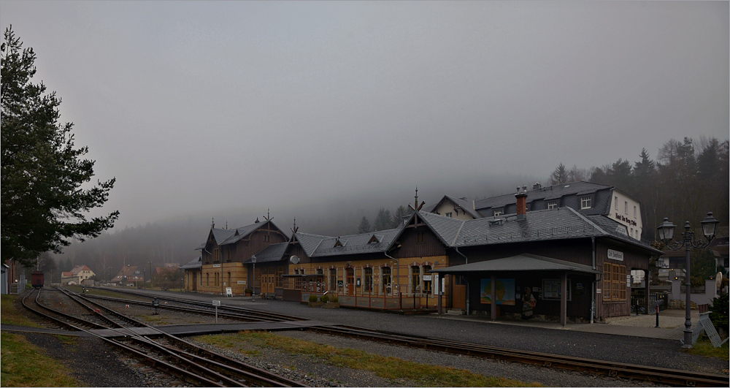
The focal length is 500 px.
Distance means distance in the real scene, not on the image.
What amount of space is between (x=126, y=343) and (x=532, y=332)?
1382 cm

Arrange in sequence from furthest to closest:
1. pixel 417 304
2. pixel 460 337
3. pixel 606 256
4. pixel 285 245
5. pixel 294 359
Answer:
pixel 285 245 > pixel 417 304 > pixel 606 256 > pixel 460 337 > pixel 294 359

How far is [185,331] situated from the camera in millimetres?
16359

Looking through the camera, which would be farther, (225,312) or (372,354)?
(225,312)

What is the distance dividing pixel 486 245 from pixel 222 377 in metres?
19.1

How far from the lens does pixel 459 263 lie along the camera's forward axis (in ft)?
92.1

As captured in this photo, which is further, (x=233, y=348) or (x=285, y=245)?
(x=285, y=245)

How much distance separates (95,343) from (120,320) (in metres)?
7.26

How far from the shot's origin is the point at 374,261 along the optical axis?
34312 mm

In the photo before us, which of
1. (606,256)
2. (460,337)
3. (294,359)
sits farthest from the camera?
(606,256)

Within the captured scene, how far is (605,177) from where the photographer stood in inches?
2739

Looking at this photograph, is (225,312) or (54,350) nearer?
(54,350)

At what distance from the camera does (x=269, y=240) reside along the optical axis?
53875 mm

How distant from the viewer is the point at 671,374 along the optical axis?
10.4 meters

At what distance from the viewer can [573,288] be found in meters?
23.0

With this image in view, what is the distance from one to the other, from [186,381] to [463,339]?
934 cm

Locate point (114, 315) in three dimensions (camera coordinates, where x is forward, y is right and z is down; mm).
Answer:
(23672, -11845, 5741)

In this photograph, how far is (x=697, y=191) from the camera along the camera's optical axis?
149ft

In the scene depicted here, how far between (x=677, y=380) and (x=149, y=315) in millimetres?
21400

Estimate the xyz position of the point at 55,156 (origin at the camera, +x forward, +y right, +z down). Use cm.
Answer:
(1888, -1168, -143)

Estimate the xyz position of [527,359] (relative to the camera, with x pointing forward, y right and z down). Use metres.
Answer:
(11.84, 3.85, 3.91)

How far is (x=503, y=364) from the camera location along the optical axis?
11.7 m

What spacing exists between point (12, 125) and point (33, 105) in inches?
91.3
